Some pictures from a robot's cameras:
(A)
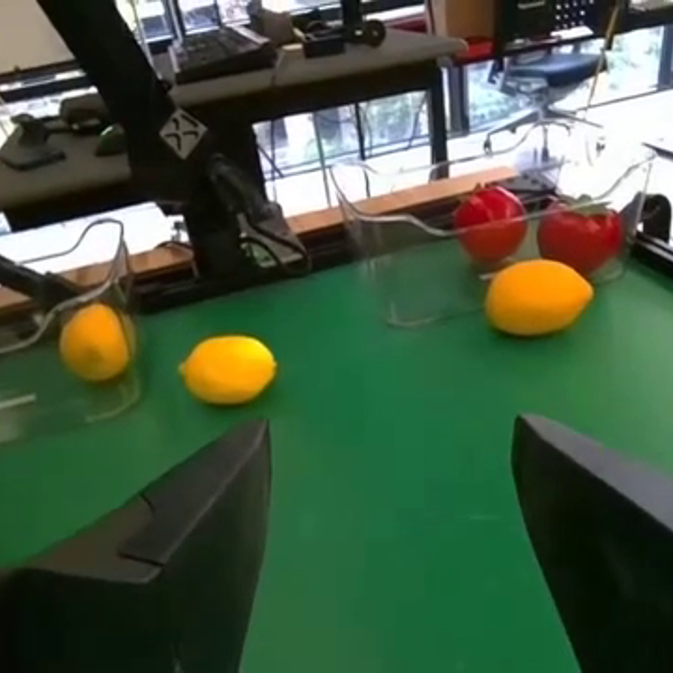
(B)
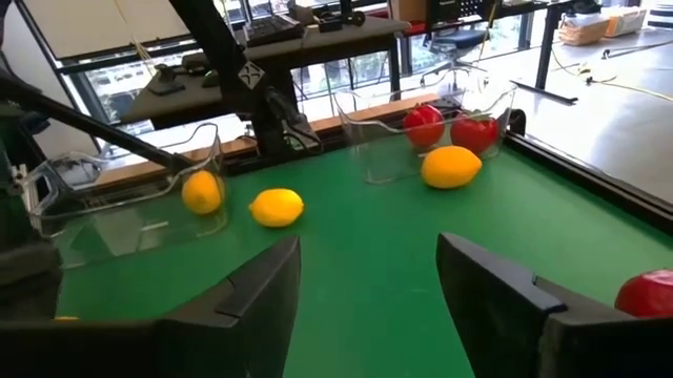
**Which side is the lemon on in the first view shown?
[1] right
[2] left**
[1]

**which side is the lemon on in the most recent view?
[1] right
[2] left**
[1]

